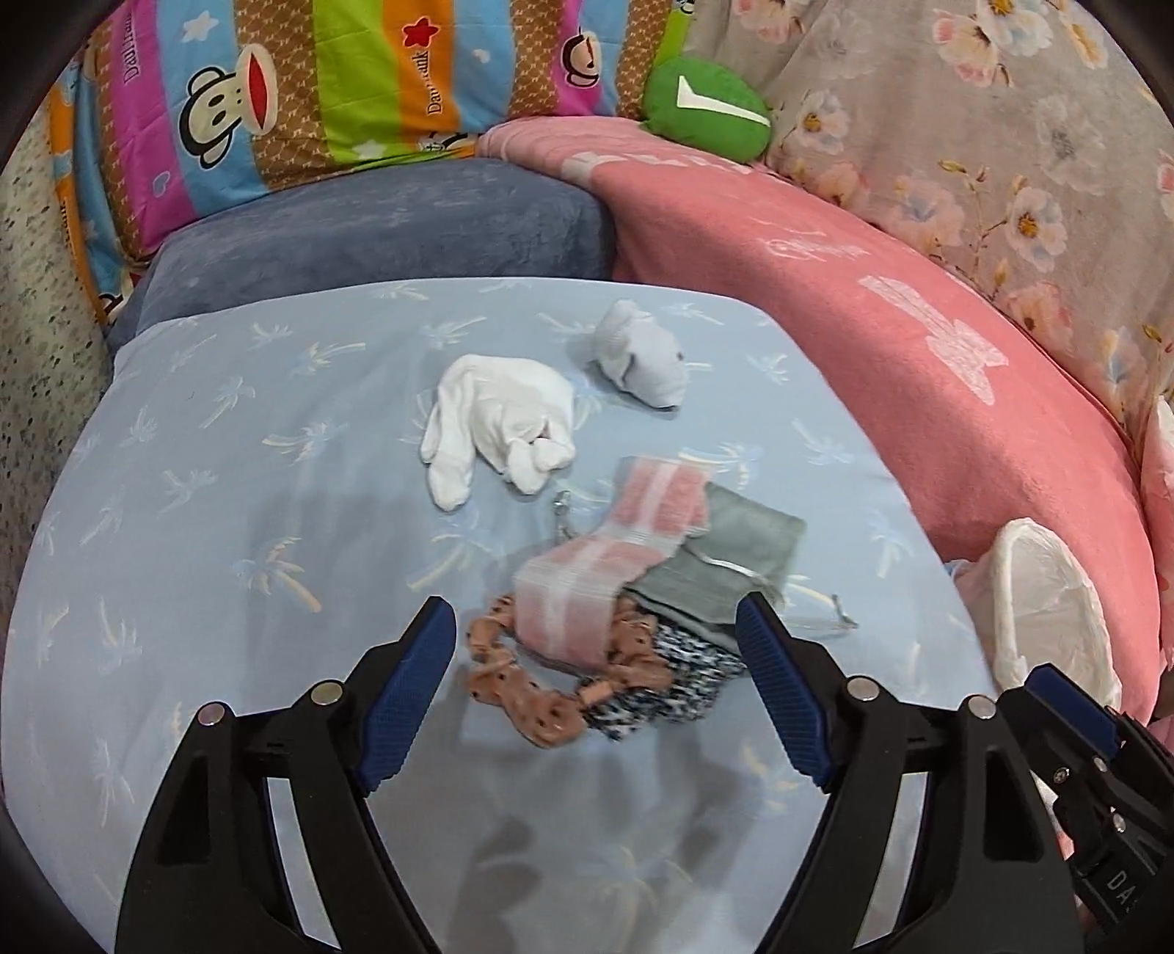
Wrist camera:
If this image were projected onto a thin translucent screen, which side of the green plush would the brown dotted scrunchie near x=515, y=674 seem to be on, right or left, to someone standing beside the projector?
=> Left
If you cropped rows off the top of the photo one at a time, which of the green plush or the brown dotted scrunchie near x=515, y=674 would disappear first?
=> The green plush
